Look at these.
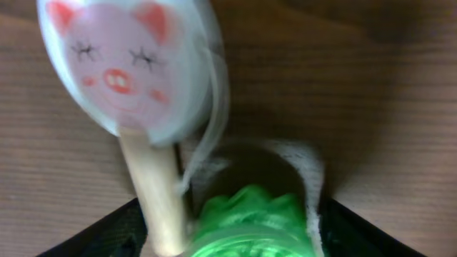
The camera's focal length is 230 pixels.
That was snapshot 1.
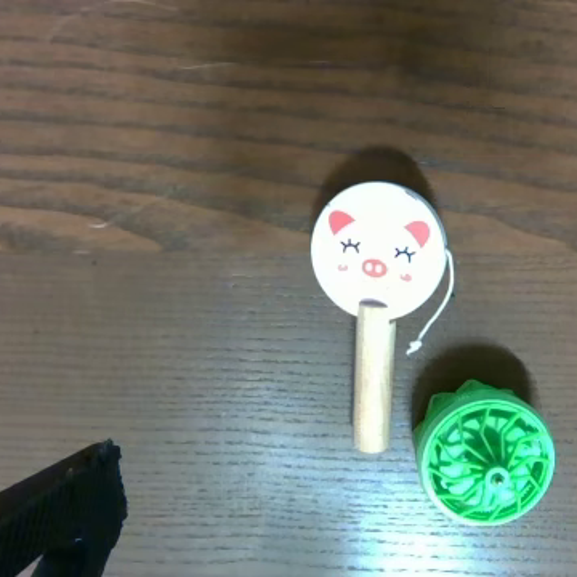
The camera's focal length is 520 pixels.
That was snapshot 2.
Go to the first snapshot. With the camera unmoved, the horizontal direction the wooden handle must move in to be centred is right.
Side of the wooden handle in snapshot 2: right.
